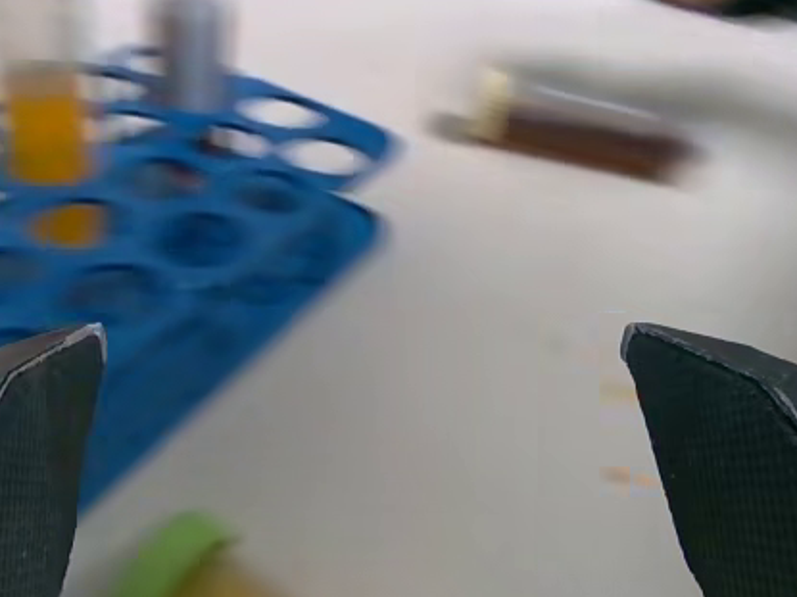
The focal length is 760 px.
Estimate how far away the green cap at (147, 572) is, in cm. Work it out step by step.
Physical size ≈ 1.2 cm
Edge pixels: (130, 560), (175, 593)
Apparent size = √((175 - 130)² + (593 - 560)²) = 56 px
Depth = focal length · physical size / apparent size = 760 · 1.2 / 56 = 16.3 cm
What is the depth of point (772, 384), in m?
0.073
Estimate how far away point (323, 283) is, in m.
0.279
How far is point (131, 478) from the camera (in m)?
0.207
